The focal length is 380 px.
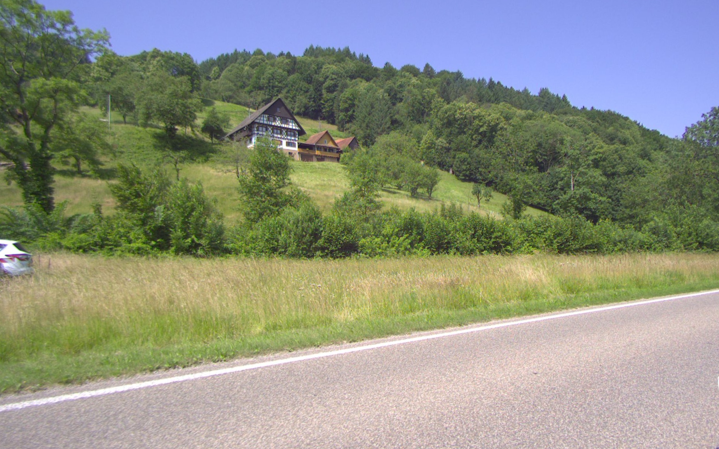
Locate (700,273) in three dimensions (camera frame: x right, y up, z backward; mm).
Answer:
(12458, -1713, -13761)

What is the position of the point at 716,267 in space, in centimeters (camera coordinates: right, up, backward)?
(1366, -160, -1440)

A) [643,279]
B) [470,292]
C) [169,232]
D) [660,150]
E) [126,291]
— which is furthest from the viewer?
[660,150]

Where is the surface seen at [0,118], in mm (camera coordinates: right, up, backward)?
(-30569, 8698, -33180)

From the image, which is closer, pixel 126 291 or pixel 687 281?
pixel 126 291

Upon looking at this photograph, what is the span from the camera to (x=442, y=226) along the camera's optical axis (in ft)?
99.9

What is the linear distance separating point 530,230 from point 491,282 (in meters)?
26.6

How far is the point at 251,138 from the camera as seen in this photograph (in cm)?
4046

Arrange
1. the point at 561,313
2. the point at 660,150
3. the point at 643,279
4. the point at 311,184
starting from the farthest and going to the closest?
the point at 311,184, the point at 660,150, the point at 643,279, the point at 561,313

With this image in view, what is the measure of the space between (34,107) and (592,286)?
42.5 metres

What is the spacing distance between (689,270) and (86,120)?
72.5 meters

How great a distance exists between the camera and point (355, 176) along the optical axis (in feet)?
140

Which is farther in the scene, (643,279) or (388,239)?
(388,239)

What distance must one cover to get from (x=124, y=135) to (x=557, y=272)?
288 feet

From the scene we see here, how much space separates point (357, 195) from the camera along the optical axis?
4370 centimetres

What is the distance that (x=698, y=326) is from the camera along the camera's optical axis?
20.2 feet

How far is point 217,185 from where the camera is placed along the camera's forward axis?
60826 millimetres

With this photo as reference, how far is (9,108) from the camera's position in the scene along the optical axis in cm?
3206

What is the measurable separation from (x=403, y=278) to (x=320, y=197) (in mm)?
53857

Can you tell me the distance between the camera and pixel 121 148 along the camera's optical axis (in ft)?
248

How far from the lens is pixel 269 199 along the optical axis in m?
39.5

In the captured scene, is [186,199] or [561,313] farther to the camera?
[186,199]

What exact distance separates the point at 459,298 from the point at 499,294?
1.10 meters
